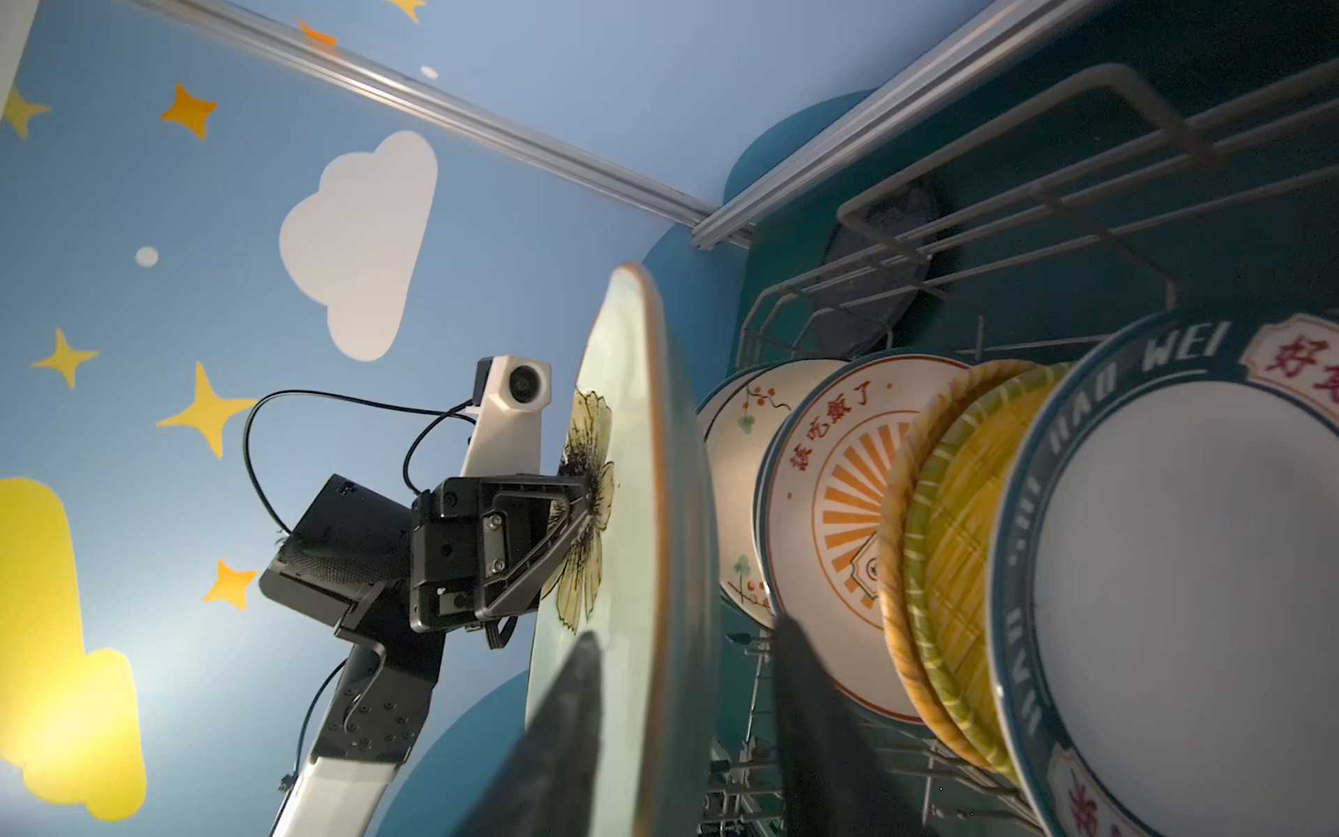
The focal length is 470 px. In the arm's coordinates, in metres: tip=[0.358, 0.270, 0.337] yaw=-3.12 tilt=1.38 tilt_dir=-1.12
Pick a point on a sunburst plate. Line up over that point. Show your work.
Sunburst plate: at (841, 522)
Going straight down, the gripper lands at: (1166, 685)
Offset right in the image ≈ -0.108 m
Offset up in the image ≈ 0.088 m
Image right, in the arm's axes = (cos(yaw), sin(yaw)) = (cos(-3.12), sin(-3.12)) = (-1.000, -0.022)
Image up, in the arm's axes = (-sin(yaw), cos(yaw)) = (0.022, -1.000)
Move = offset right * image right + offset up * image up = -0.108 * (-1.000, -0.022) + 0.088 * (0.022, -1.000) = (0.110, -0.086) m
Goal = tip + move = (0.358, 0.270) + (0.110, -0.086) = (0.468, 0.184) m
Length of the move = sqrt(0.110^2 + (-0.086)^2) = 0.140 m
Lined up before the move (within 0.02 m)? 0.140 >= 0.02, so no
